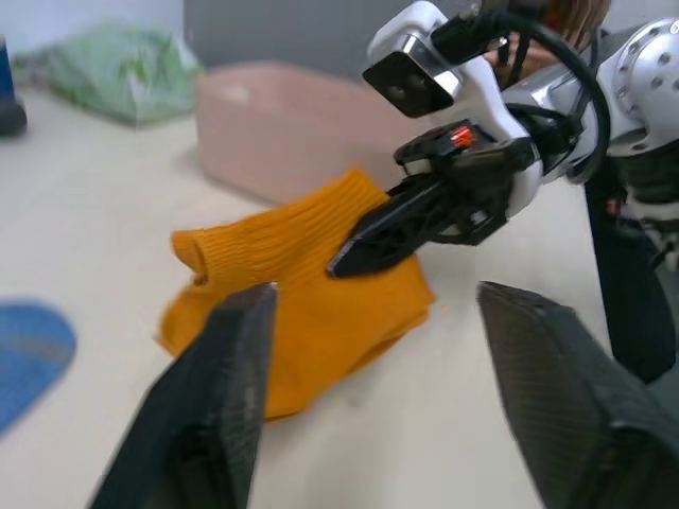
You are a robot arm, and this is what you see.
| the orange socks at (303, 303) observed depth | 18.6 cm. |
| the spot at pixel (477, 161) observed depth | 19.5 cm. |
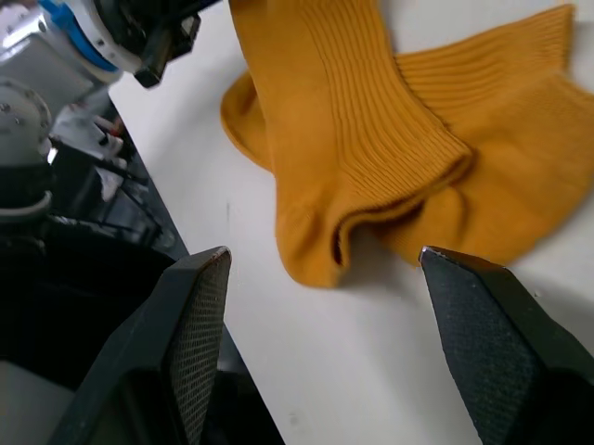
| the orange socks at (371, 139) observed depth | 16.0 cm. |
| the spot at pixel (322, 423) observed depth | 14.4 cm. |
